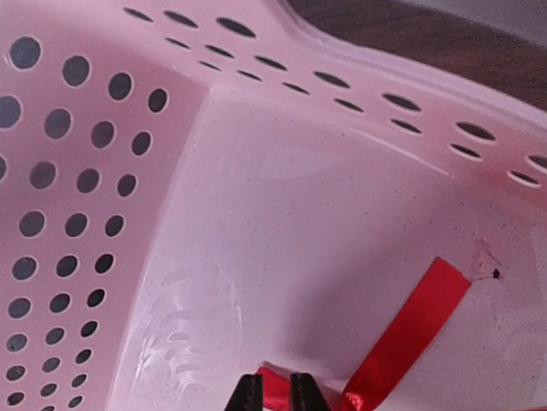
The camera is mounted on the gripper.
- Distance (the red bow located at 401,340, the pink basket located at 56,160): 4.3 in
- the red bow located at 401,340 depth estimate: 3.6 in
- point 4,42 distance from point 483,310: 5.5 in
- point 47,368 depth value: 4.2 in
